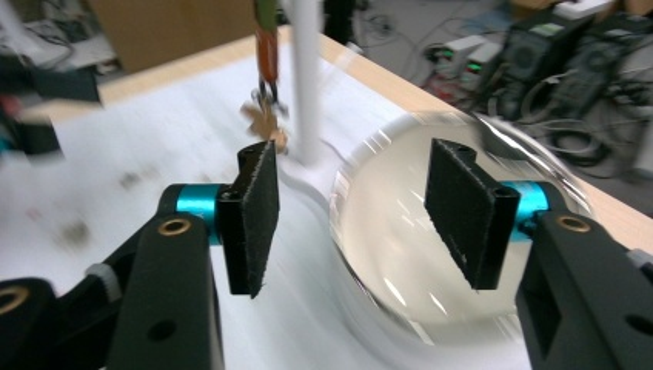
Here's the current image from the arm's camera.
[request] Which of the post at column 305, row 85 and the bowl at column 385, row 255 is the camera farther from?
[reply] The post is the farther one.
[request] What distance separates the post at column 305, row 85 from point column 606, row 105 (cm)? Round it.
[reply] They're about 179 centimetres apart.
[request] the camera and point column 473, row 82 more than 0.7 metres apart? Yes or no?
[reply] yes
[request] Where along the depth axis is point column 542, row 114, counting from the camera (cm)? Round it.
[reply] Estimated at 140 centimetres.
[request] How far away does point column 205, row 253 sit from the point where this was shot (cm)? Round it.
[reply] 7 centimetres, roughly.
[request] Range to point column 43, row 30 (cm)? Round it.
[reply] Looks like 179 centimetres.
